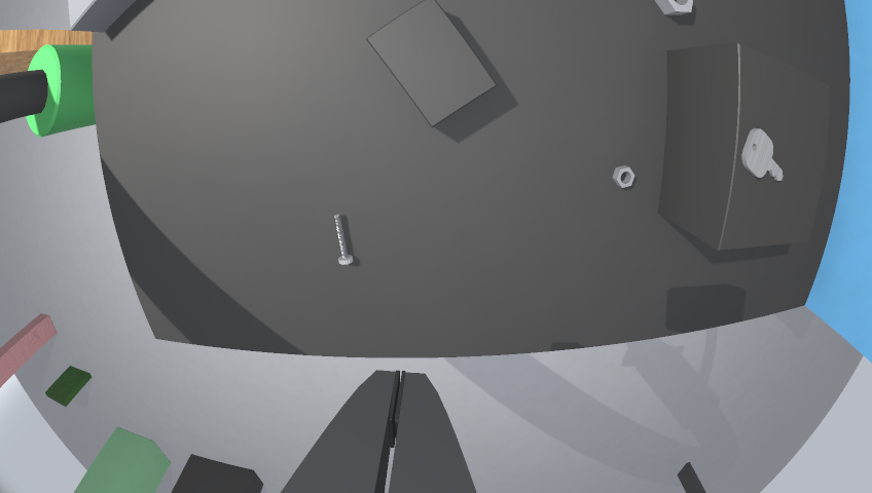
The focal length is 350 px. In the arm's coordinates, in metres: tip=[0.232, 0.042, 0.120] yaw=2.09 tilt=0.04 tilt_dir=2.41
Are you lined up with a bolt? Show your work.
Bolt: pixel (344, 256)
Where the gripper would land: (417, 240)
Offset right in the picture ≈ -0.047 m
Offset up in the picture ≈ -0.010 m
Picture right, in the arm's axes = (cos(yaw), sin(yaw)) = (cos(2.09), sin(2.09)) = (-0.496, 0.868)
Picture up, in the arm's axes = (-sin(yaw), cos(yaw)) = (-0.868, -0.496)
Move = offset right * picture right + offset up * picture up = -0.047 * (-0.496, 0.868) + (-0.010) * (-0.868, -0.496) = (0.032, -0.036) m
New position = tip + move = (0.232, 0.042) + (0.032, -0.036) = (0.264, 0.006) m
Length of the move = sqrt(0.032^2 + (-0.036)^2) = 0.048 m
Lined up (within 0.02 m)? 0.048 >= 0.02, so no
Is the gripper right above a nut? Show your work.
Nut: pixel (627, 179)
Where the gripper would land: (417, 240)
Offset right in the picture ≈ 0.140 m
Offset up in the picture ≈ 0.053 m
Picture right, in the arm's axes = (cos(yaw), sin(yaw)) = (cos(2.09), sin(2.09)) = (-0.496, 0.868)
Picture up, in the arm's axes = (-sin(yaw), cos(yaw)) = (-0.868, -0.496)
Move = offset right * picture right + offset up * picture up = 0.140 * (-0.496, 0.868) + 0.053 * (-0.868, -0.496) = (-0.115, 0.095) m
New position = tip + move = (0.232, 0.042) + (-0.115, 0.095) = (0.117, 0.137) m
Length of the move = sqrt((-0.115)^2 + 0.095^2) = 0.149 m
Lined up (within 0.02 m)? 0.149 >= 0.02, so no
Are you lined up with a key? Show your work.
Key: pixel (760, 155)
Where the gripper would land: (417, 240)
Offset right in the picture ≈ 0.188 m
Offset up in the picture ≈ 0.089 m
Picture right, in the arm's axes = (cos(yaw), sin(yaw)) = (cos(2.09), sin(2.09)) = (-0.496, 0.868)
Picture up, in the arm's axes = (-sin(yaw), cos(yaw)) = (-0.868, -0.496)
Move = offset right * picture right + offset up * picture up = 0.188 * (-0.496, 0.868) + 0.089 * (-0.868, -0.496) = (-0.170, 0.119) m
New position = tip + move = (0.232, 0.042) + (-0.170, 0.119) = (0.062, 0.161) m
Length of the move = sqrt((-0.170)^2 + 0.119^2) = 0.208 m
Lined up (within 0.02 m)? 0.208 >= 0.02, so no
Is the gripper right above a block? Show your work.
Block: pixel (432, 61)
Where the gripper would land: (417, 240)
Offset right in the picture ≈ 0.006 m
Offset up in the picture ≈ 0.111 m
Picture right, in the arm's axes = (cos(yaw), sin(yaw)) = (cos(2.09), sin(2.09)) = (-0.496, 0.868)
Picture up, in the arm's axes = (-sin(yaw), cos(yaw)) = (-0.868, -0.496)
Move = offset right * picture right + offset up * picture up = 0.006 * (-0.496, 0.868) + 0.111 * (-0.868, -0.496) = (-0.099, -0.050) m
New position = tip + move = (0.232, 0.042) + (-0.099, -0.050) = (0.133, -0.008) m
Length of the move = sqrt((-0.099)^2 + (-0.050)^2) = 0.111 m
Lined up (within 0.02 m)? 0.111 >= 0.02, so no
